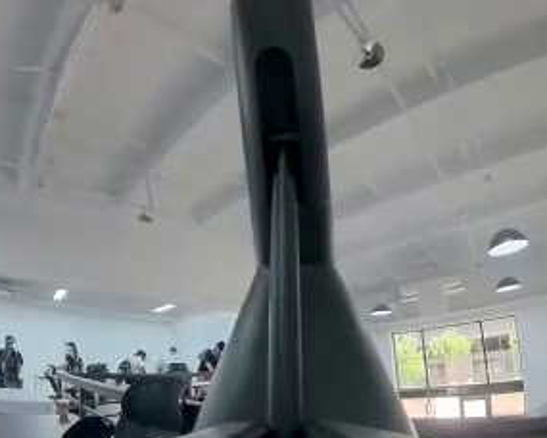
Give me the range from the camera to point column 507, row 348. (Unit: m)
5.13
Which one is less deep in the scene, point column 189, row 321 or point column 181, row 423?
point column 181, row 423
Which is nearest the camera out of point column 215, row 81 and point column 129, row 35?
point column 129, row 35
If you stretched a string from point column 221, row 331 straight to point column 507, row 348, how long would it be, in m?
6.67
Depth estimate for point column 221, row 331, please. (Unit: m)
5.67
